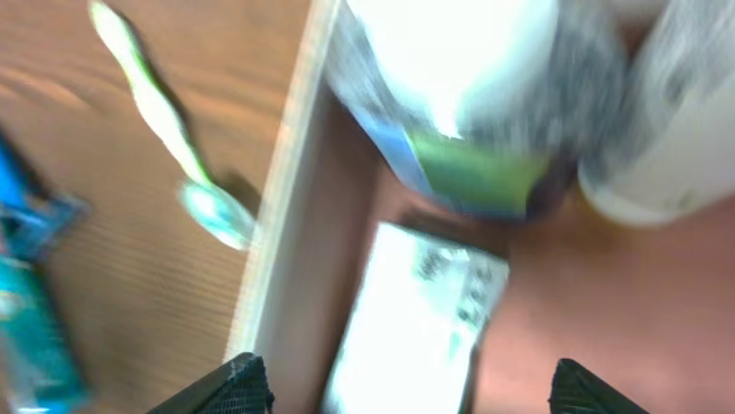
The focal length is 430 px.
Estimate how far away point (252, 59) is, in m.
0.246
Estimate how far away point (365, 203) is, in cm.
20.4
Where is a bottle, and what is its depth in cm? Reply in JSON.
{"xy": [478, 83], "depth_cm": 8.7}
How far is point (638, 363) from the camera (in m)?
0.179
